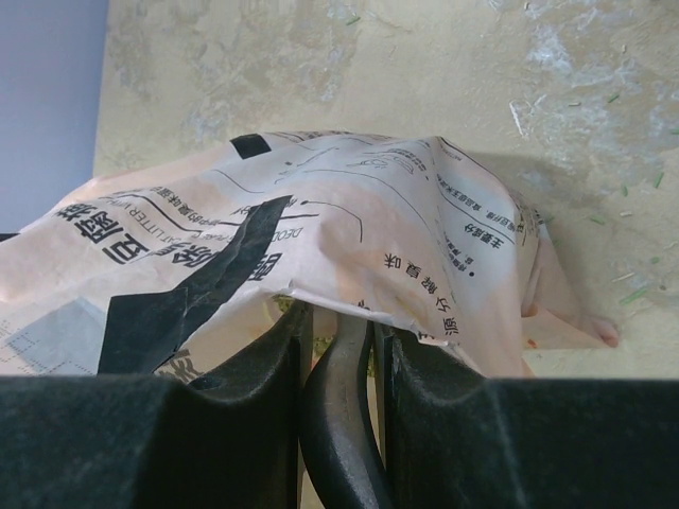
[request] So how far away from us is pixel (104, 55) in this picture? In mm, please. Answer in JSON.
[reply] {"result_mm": 526}
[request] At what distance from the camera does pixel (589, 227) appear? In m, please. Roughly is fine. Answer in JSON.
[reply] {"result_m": 0.23}
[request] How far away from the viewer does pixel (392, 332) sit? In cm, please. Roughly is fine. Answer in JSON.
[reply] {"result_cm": 11}
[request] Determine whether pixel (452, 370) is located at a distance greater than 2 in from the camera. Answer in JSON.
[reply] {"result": true}
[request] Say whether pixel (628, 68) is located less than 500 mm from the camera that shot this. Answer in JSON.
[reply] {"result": true}
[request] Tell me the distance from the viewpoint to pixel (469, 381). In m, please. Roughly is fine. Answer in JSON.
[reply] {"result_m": 0.08}
